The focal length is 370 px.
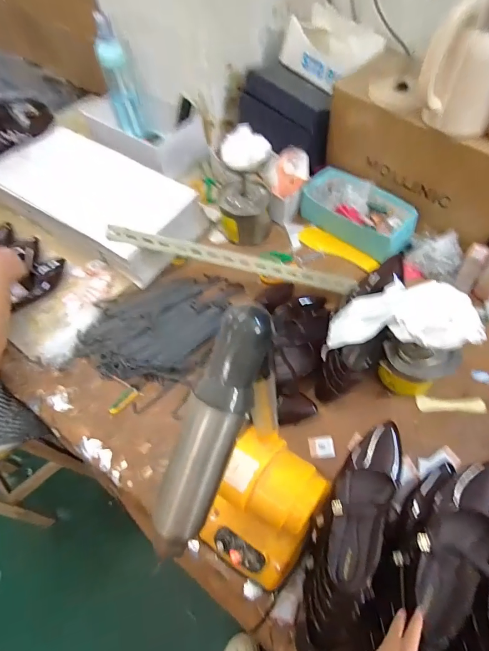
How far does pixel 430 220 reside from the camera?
0.951 metres

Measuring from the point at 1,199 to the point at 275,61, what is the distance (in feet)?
2.888

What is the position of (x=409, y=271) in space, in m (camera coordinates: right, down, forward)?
(0.436, -0.132, 0.950)

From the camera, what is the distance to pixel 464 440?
2.287 ft

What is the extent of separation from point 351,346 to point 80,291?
0.681 m

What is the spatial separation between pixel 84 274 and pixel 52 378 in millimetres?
296

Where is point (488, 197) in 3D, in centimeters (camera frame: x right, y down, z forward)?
(55.5, -28.1, 82.2)

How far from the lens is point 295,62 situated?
112.4 centimetres

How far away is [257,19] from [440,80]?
0.624 metres

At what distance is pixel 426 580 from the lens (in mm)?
448

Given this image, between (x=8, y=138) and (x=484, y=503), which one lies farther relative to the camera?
(x=8, y=138)

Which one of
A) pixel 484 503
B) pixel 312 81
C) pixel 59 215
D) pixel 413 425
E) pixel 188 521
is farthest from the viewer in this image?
pixel 312 81

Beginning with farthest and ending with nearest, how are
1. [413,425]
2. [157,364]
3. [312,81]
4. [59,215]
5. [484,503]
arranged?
[312,81] > [59,215] > [157,364] > [413,425] > [484,503]

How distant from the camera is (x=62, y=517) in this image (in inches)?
54.26

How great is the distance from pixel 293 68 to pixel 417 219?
1.864 ft

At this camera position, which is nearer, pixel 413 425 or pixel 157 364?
pixel 413 425

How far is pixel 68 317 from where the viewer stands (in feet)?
3.103

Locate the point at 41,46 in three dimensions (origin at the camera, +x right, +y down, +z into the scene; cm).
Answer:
(-70.3, -97.3, 157.2)

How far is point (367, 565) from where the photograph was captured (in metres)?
0.477

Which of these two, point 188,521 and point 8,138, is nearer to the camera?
point 188,521

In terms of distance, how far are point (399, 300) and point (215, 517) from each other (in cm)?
50.4

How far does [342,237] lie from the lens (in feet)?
3.335

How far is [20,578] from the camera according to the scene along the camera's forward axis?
4.307ft
